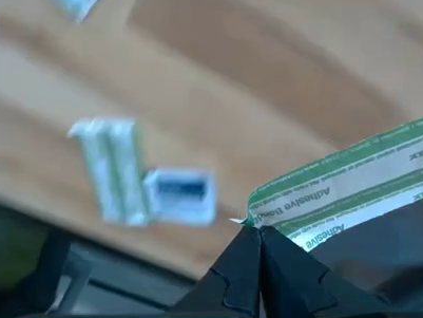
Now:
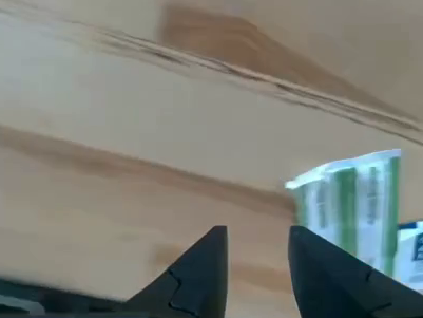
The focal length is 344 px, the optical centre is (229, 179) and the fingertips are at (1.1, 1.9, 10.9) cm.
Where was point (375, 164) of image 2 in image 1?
[122, 131]
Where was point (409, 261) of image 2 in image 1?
[155, 197]
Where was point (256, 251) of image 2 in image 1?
[61, 172]
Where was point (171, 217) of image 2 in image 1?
[8, 137]
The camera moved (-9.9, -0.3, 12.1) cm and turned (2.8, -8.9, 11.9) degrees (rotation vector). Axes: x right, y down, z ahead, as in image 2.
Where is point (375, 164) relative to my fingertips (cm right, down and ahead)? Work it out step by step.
Same point in image 1: (122, 131)
Lens distortion: small
Corrected for the turn = (122, 131) rotated by (-2.8, 8.9, -11.9) degrees = (173, 166)
Disparity in x = 173 - 375 = -202 px
Pixels from centre = 173 - 229 = -56 px
Depth = (focal length * move right - pixels from centre * move ahead) / disparity = (344 * (-9.9) - (-56) * 12.1) / (-202) = (-3405.6 - (-677.6)) / (-202) = -2728 / (-202) = 13.5 cm
Right of the camera = (x - centre x) * depth / focal length = (375 - 229) * 13.5 / 344 = 5.7 cm
Down from the camera = (y - centre y) * depth / focal length = (164 - 179) * 13.5 / 344 = -0.6 cm
Offset = (right, down, depth) - fingertips = (5.7, -0.6, 13.5) - (1.1, 1.9, 10.9) = (4.6, -2.5, 2.6) cm
Between the fingers? no
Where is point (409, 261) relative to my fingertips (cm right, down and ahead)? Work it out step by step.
Same point in image 1: (155, 197)
Lens distortion: small
Corrected for the turn = (155, 197) rotated by (-2.8, 8.9, -11.9) degrees = (216, 222)
Disparity in x = 216 - 409 = -193 px
Pixels from centre = 216 - 229 = -13 px
Depth = (focal length * move right - pixels from centre * move ahead) / disparity = (344 * (-9.9) - (-13) * 12.1) / (-193) = (-3405.6 - (-157.3)) / (-193) = -3248.3 / (-193) = 16.8 cm
Right of the camera = (x - centre x) * depth / focal length = (409 - 229) * 16.8 / 344 = 8.8 cm
Down from the camera = (y - centre y) * depth / focal length = (261 - 179) * 16.8 / 344 = 4.0 cm
Offset = (right, down, depth) - fingertips = (8.8, 4.0, 16.8) - (1.1, 1.9, 10.9) = (7.7, 2.1, 5.9) cm
Between the fingers? no
